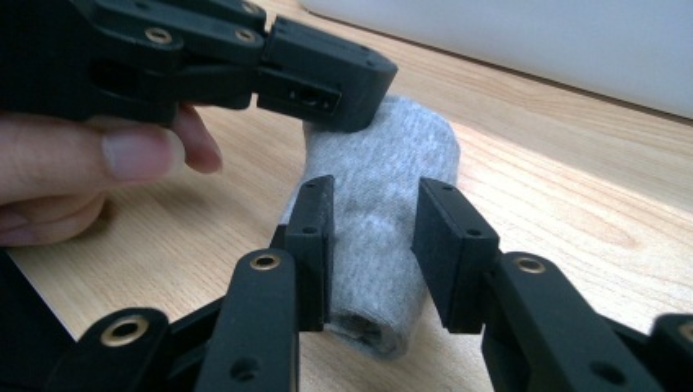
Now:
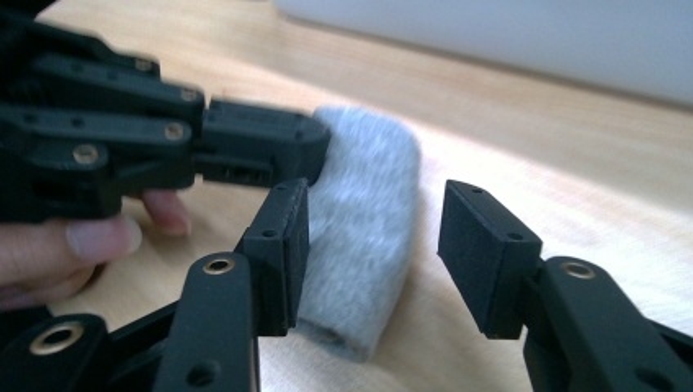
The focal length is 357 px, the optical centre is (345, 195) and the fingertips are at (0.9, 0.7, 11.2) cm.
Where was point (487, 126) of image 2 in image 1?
[521, 129]
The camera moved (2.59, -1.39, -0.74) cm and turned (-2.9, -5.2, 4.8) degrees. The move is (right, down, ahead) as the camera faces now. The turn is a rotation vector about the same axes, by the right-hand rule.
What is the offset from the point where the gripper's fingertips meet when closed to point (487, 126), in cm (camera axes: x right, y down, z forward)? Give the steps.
Match in image 1: (521, 129)
Lens distortion: small
Without the rotation = (521, 129) rotated by (2.9, 5.2, -4.8) degrees = (558, 89)
Parallax in x = 558 - 487 = 71 px
Pixels from centre = 558 - 345 = 213 px
Depth = (focal length × move right - pixels from centre × move ahead) / parallax = (357 × 2.59 - 213 × (-0.74)) / 71 = (924.63 - (-157.62)) / 71 = 1082.25 / 71 = 15.2 cm
Right of the camera = (x - centre x) × depth / focal length = (487 - 345) × 15.2 / 357 = 6.0 cm
Down from the camera = (y - centre y) × depth / focal length = (126 - 195) × 15.2 / 357 = -2.9 cm
From the fingertips = (right, down, depth) - fingertips = (6.0, -2.9, 15.2) - (0.9, 0.7, 11.2) = (5.1, -3.6, 4.0) cm
Would closing now pinch that exact spot? no
